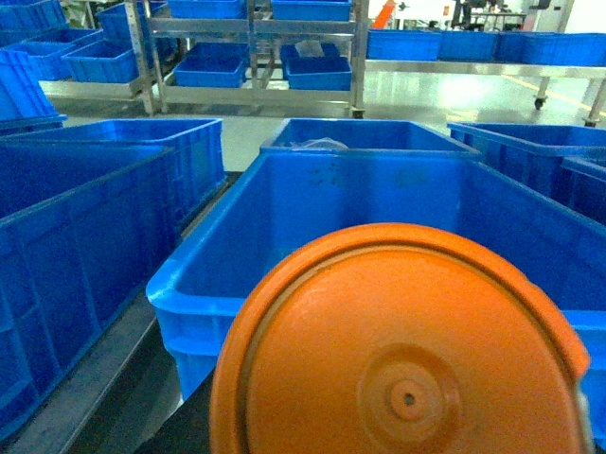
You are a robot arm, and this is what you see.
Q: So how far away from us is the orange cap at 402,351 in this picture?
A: 0.075 meters
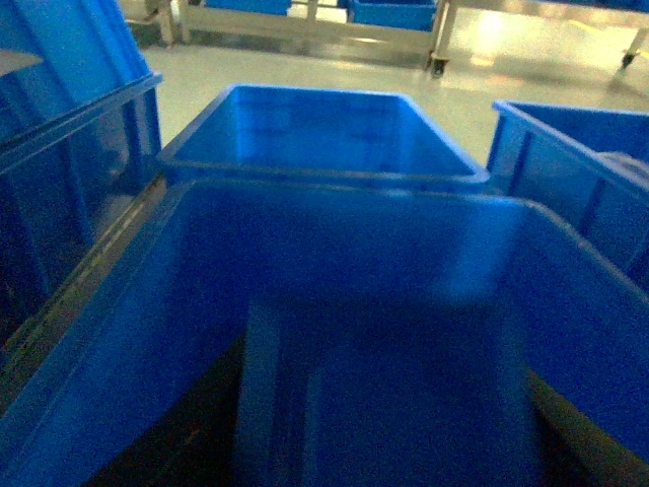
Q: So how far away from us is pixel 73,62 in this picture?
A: 0.486 meters
